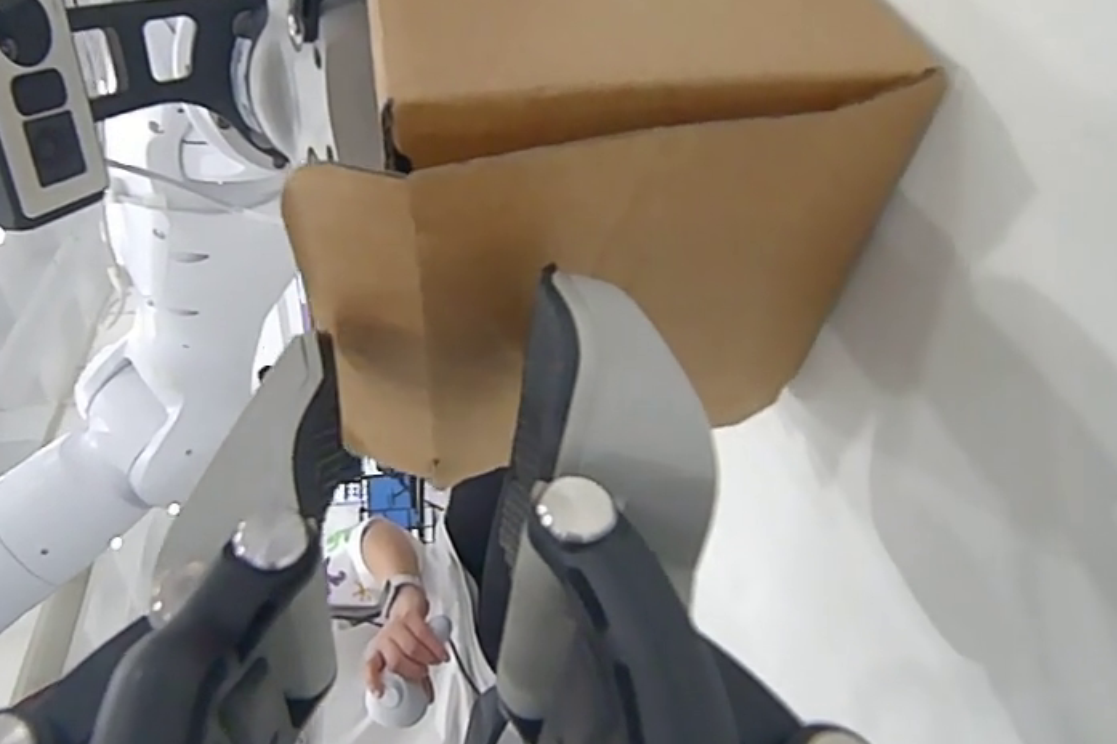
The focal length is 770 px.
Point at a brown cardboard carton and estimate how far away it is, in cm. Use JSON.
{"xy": [641, 80], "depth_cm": 10.9}
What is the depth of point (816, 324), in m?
0.147
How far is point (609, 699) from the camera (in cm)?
6.8
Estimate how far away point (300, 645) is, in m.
0.085
